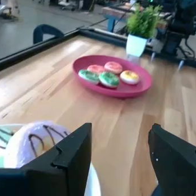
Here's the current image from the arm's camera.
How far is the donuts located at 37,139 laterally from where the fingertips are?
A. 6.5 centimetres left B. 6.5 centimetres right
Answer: A.
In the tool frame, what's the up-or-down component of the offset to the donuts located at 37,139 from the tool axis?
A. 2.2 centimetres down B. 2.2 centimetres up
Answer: A.
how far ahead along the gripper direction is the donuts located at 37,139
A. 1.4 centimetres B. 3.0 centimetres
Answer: B.
